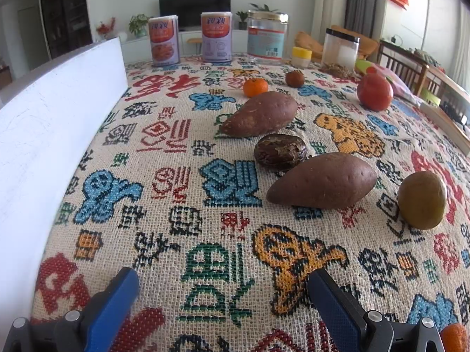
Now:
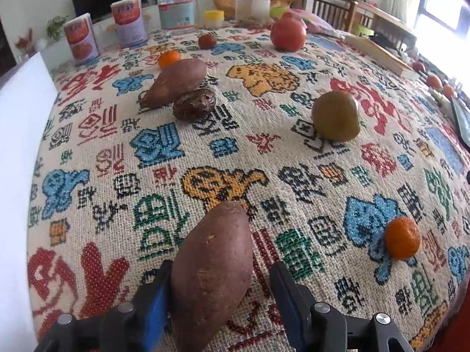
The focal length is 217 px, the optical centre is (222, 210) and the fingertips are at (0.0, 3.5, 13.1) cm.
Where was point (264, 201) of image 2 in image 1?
[339, 287]
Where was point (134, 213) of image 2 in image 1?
[187, 259]
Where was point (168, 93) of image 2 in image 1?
[254, 125]
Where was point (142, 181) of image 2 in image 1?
[205, 222]
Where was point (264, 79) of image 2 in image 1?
[352, 137]
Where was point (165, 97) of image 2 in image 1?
[250, 129]
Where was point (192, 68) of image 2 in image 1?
[284, 104]
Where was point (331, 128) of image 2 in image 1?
[417, 215]
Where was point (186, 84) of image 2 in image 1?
[274, 122]
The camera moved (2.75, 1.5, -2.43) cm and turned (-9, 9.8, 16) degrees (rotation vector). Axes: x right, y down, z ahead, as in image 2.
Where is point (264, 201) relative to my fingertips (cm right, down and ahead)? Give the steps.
In image 1: (339, 287)
Lens distortion: too large to triangulate
Depth by eye ≈ 14.7 cm
Right of the camera = (x - centre x) * depth / focal length = (264 - 222) * 14.7 / 217 = 2.8 cm
Down from the camera = (y - centre y) * depth / focal length = (201 - 210) * 14.7 / 217 = -0.6 cm
From the fingertips = (right, down, depth) - fingertips = (2.8, -0.6, 14.7) - (0.0, 3.5, 13.1) = (2.8, -4.1, 1.6) cm
Between the fingers? no
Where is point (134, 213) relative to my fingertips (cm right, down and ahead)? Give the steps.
In image 1: (187, 259)
Lens distortion: too large to triangulate
Depth by eye ≈ 14.5 cm
Right of the camera ≈ -6.2 cm
Down from the camera ≈ 0.2 cm
From the fingertips = (right, down, depth) - fingertips = (-6.2, 0.2, 14.5) - (0.0, 3.5, 13.1) = (-6.2, -3.3, 1.4) cm
Between the fingers? no
